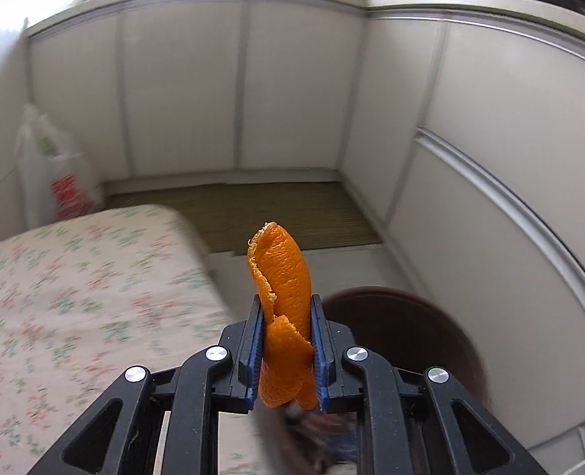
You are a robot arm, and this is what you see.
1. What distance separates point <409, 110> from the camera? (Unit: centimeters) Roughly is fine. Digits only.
59
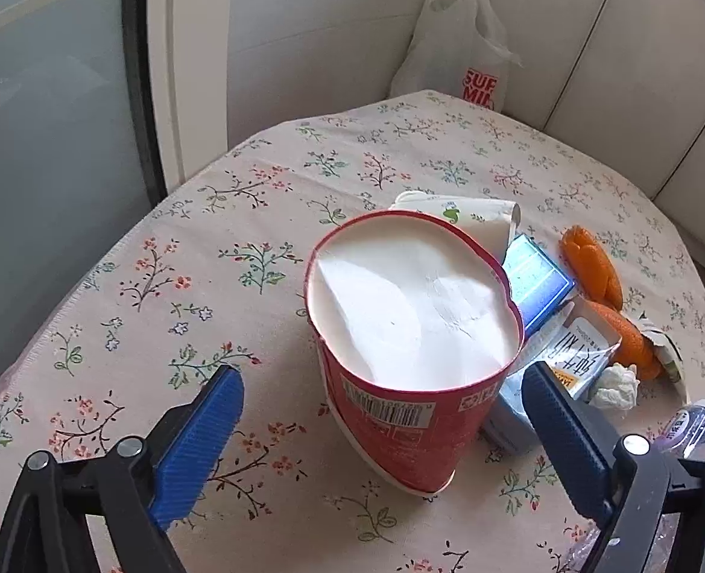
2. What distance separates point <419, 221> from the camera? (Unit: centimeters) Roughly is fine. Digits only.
17
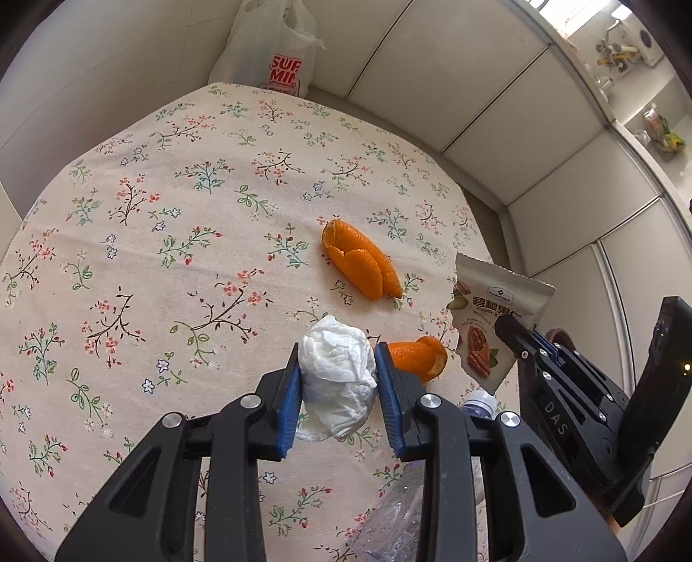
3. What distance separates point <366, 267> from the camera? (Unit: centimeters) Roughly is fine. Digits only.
22
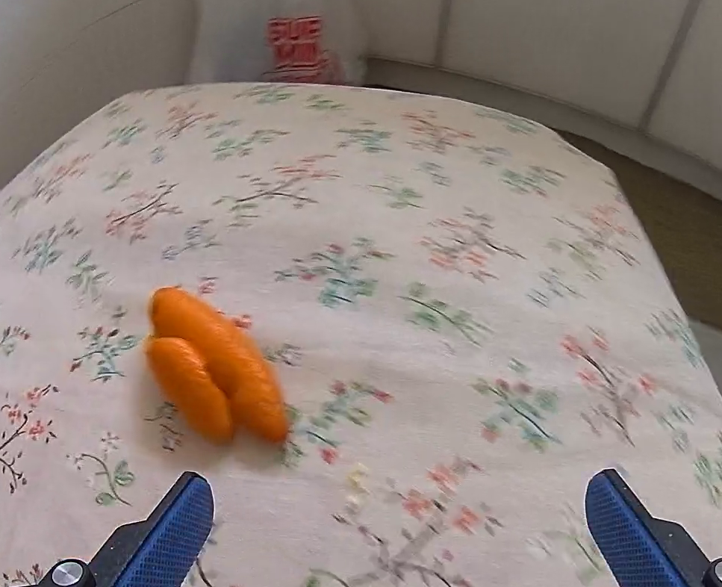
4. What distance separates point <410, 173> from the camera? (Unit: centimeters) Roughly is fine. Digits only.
29
